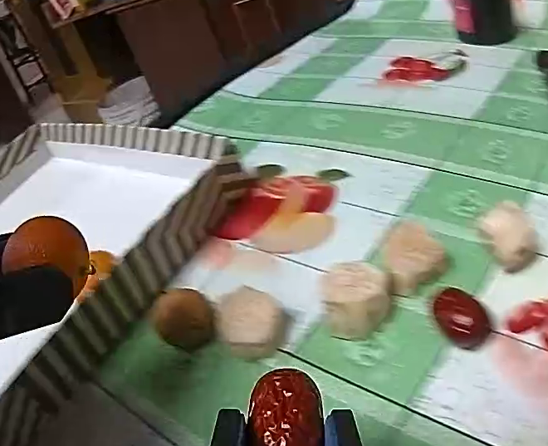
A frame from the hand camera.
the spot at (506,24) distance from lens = 403 millimetres.
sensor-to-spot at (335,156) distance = 325 millimetres.
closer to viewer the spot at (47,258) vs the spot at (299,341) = The spot at (47,258).
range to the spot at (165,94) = 1751 millimetres.
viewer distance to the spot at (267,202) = 307 millimetres.
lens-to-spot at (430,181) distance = 278 millimetres.
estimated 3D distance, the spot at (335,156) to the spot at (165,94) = 1544 millimetres.
